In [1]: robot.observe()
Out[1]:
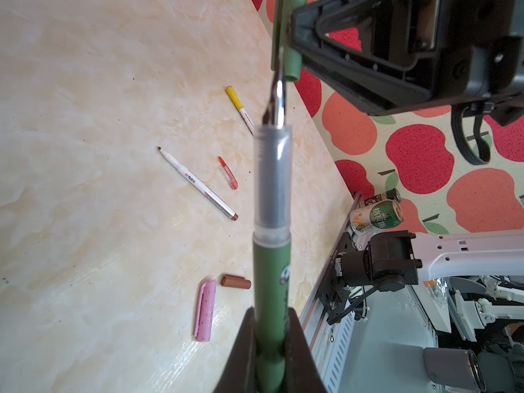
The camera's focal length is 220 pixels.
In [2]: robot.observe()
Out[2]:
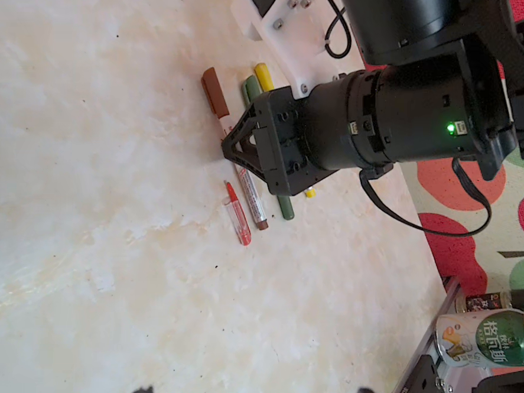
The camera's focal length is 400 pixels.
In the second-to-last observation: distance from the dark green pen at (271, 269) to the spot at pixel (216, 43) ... 47.0 centimetres.
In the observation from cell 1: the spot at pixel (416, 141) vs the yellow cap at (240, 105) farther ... The spot at pixel (416, 141).
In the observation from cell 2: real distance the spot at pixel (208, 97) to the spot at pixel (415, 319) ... 39.3 centimetres.
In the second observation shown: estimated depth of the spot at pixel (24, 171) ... 22.8 centimetres.
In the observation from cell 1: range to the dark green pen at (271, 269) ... 6.5 centimetres.
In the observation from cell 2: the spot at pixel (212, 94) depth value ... 35.2 centimetres.
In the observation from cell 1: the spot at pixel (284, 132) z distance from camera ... 5.5 centimetres.
